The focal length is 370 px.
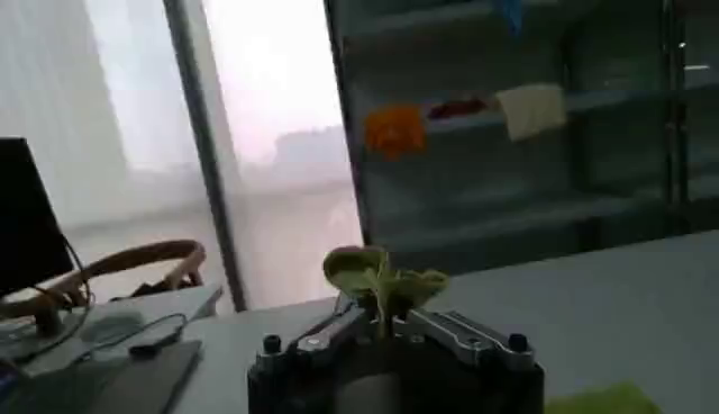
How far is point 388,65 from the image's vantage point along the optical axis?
154.2cm

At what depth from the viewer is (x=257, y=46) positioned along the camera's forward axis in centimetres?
170.1

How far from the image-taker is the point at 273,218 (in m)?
1.83

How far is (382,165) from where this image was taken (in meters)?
1.56

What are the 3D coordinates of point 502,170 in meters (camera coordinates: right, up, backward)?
(0.607, 0.176, -1.581)

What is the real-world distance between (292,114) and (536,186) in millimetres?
1142

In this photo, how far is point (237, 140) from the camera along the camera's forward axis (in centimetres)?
177.4

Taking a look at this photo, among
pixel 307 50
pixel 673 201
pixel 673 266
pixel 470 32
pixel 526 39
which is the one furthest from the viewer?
pixel 307 50

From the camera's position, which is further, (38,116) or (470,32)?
(38,116)

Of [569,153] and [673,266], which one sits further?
[569,153]

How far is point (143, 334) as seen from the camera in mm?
651

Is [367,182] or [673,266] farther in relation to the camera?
[367,182]

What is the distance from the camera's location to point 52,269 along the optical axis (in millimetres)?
845

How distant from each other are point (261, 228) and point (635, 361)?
1657 mm

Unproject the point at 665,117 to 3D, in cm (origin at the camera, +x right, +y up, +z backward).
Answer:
(91.1, 28.1, -109.8)

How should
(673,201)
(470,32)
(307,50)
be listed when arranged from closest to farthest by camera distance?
(673,201)
(470,32)
(307,50)

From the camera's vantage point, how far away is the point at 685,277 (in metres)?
0.53

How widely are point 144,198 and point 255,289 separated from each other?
2.346ft

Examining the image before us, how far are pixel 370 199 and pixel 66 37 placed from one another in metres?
1.61

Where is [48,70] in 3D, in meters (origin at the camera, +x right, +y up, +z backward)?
(-1.471, 0.666, -1.736)

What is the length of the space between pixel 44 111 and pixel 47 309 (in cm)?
152.3

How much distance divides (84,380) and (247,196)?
4.464ft

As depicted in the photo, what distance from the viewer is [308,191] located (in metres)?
1.80
